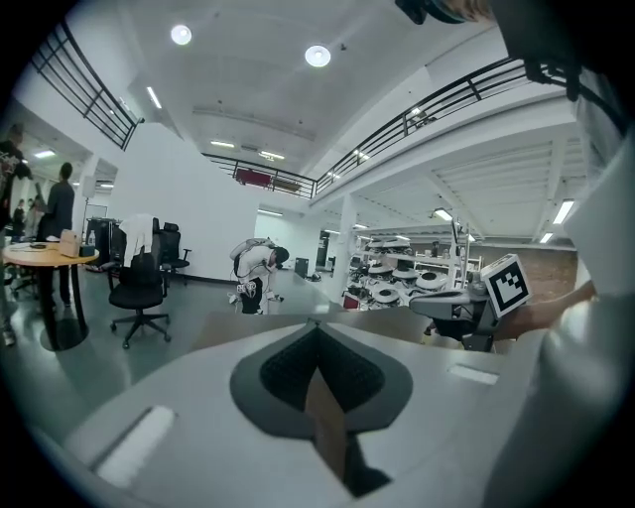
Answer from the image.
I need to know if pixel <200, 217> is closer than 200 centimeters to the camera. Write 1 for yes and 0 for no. 0
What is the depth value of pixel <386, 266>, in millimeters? It's about 2276 millimeters away.
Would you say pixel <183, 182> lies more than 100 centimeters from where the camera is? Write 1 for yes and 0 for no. 1
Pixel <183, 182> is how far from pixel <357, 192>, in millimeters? Roughly 3750 millimeters in a straight line.
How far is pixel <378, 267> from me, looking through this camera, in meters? 2.298 meters, roughly.
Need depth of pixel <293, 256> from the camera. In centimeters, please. 613.6 centimeters from the camera.
